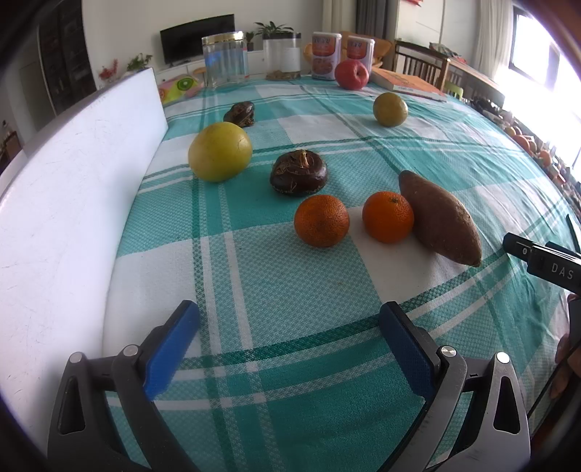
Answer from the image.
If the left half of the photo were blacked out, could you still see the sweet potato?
Yes.

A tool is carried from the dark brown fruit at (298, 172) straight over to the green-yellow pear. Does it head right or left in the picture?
Right.

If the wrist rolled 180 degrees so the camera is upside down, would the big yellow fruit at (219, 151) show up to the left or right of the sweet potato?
Right.

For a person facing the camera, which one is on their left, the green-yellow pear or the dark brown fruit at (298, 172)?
The green-yellow pear.

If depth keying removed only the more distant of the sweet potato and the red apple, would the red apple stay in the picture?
No.

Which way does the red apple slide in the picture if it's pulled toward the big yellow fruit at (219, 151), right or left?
Left.

